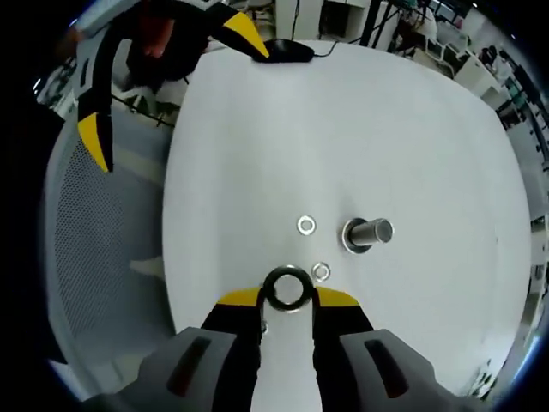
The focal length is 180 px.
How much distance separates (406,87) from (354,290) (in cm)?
37.2

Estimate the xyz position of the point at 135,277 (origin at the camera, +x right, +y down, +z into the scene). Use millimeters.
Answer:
(-176, 82, 157)

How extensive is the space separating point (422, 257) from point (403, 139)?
16.4 cm

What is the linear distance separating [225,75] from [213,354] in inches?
13.96

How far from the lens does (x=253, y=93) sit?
0.228 metres

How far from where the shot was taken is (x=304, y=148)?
203 millimetres

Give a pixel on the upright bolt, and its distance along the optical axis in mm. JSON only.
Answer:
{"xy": [368, 231], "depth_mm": 126}

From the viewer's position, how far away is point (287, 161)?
0.200 metres

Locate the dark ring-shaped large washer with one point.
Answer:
(287,289)

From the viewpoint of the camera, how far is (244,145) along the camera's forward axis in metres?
0.208

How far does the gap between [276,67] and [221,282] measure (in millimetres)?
332

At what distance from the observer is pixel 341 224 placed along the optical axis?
0.601 ft

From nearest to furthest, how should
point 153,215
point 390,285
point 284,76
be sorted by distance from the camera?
point 390,285
point 153,215
point 284,76

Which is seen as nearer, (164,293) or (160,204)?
(164,293)

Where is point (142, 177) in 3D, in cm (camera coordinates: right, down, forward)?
(-18.5, -4.4, 19.1)

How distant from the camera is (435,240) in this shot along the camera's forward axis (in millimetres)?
172

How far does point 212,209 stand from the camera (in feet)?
0.631

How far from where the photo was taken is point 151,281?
17.4cm

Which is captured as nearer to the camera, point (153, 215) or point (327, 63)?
point (153, 215)
